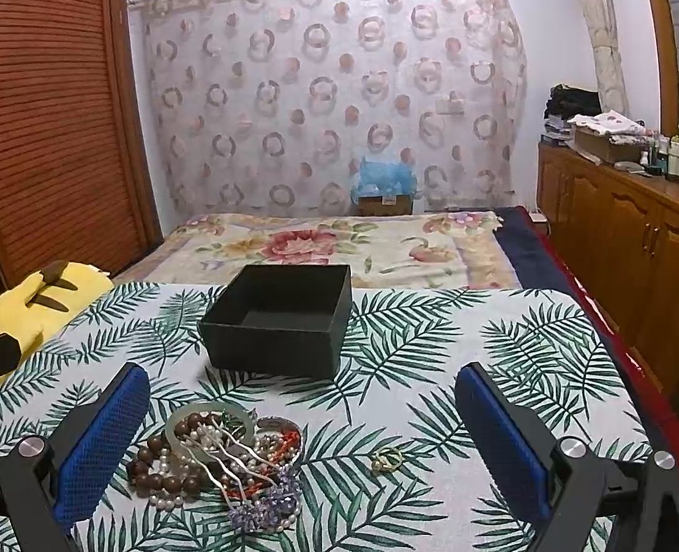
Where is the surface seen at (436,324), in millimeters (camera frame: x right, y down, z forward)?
(108, 53, 406)

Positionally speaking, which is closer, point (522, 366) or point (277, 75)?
point (522, 366)

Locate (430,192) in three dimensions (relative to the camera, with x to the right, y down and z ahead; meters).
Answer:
(0.553, -0.496, 2.184)

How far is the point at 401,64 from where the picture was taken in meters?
1.890

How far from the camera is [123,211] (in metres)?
1.266

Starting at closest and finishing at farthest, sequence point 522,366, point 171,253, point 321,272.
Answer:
point 522,366 < point 321,272 < point 171,253

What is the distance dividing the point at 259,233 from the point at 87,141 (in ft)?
2.506

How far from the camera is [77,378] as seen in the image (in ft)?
1.116

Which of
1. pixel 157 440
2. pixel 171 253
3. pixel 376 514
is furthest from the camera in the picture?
pixel 171 253

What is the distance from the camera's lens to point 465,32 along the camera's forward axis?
68.63 inches

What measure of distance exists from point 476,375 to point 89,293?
2.817ft

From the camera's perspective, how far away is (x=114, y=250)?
1.217 metres

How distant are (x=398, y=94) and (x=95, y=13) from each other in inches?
64.01

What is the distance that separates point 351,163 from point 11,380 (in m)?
2.072

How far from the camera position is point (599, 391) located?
279 mm

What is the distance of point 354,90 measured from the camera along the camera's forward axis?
6.502ft

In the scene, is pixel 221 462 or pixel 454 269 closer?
pixel 221 462

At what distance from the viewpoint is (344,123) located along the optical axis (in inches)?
81.58

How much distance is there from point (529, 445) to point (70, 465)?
0.104m

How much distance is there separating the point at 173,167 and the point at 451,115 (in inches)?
69.82

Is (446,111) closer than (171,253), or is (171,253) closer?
(171,253)

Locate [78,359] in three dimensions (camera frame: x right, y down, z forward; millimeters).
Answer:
(-315, 106, 373)

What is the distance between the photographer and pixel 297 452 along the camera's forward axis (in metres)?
0.259
